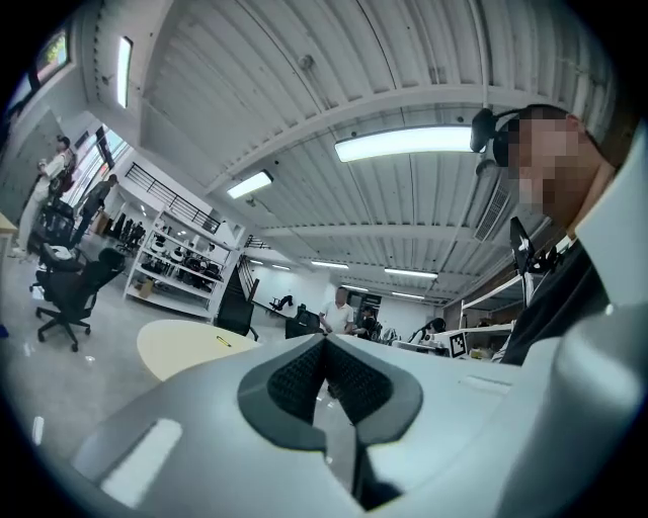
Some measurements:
What depth would a depth sensor at the camera report for the knife near 224,341 in meters? Round it. Leave out the unit. 1.0
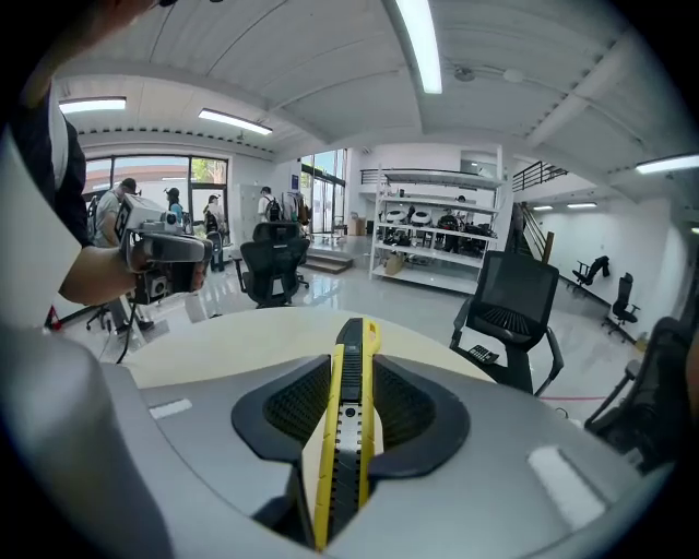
What depth would a depth sensor at the camera report for the spot at pixel 292,317 in meters? Round it. Leave out the unit. 0.5
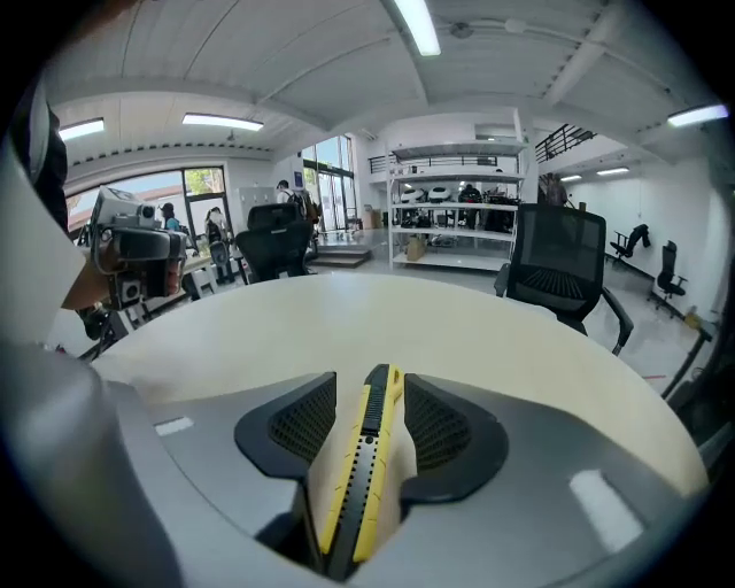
What depth would a depth sensor at the camera report for the spot at pixel 288,306 in meters? Round it. Leave out the unit. 0.3
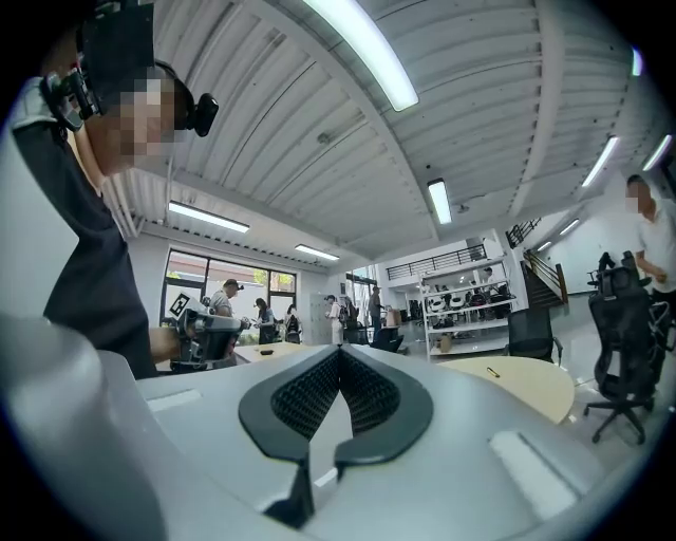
What depth would a depth sensor at the camera report for the spot at pixel 385,138 in meters? Round it. Leave out the unit. 1.2
